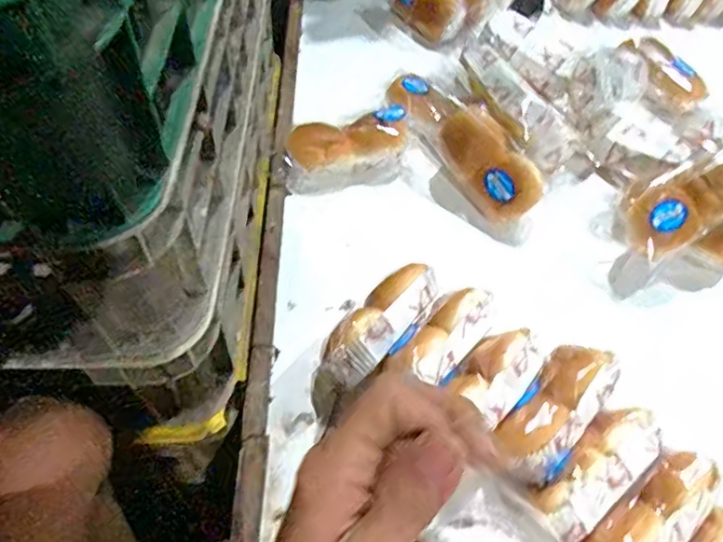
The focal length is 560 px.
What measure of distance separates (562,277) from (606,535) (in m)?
0.28

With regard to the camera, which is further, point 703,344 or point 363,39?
point 363,39

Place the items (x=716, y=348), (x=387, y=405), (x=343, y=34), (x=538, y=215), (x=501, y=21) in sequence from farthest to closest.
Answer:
(x=343, y=34)
(x=501, y=21)
(x=538, y=215)
(x=716, y=348)
(x=387, y=405)

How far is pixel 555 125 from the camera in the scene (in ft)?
2.21

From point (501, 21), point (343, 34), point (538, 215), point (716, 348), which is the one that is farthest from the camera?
point (343, 34)

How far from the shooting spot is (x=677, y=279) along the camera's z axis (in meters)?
0.62

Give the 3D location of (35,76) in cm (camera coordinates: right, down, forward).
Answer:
(-14.7, -8.8, 25.5)

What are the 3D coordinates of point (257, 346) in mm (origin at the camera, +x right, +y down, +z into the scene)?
(-102, 74, 552)

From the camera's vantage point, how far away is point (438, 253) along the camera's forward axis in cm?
63.2

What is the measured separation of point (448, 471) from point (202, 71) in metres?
0.32

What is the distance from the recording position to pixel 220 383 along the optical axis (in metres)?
0.53

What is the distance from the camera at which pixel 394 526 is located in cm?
19.7

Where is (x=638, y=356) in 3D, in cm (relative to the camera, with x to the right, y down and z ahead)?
(28.2, 8.7, 56.6)

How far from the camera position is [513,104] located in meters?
0.63

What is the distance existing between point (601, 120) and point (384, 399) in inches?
24.88

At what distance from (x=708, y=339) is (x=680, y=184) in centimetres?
16.6

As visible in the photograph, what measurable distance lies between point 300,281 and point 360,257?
72mm

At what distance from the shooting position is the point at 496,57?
66.5 cm

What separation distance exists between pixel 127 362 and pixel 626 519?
1.260 feet

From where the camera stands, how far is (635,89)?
71.4 centimetres

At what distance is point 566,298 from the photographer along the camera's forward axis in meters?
0.60

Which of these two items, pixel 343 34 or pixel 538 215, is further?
pixel 343 34

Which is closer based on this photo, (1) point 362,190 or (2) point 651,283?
(2) point 651,283
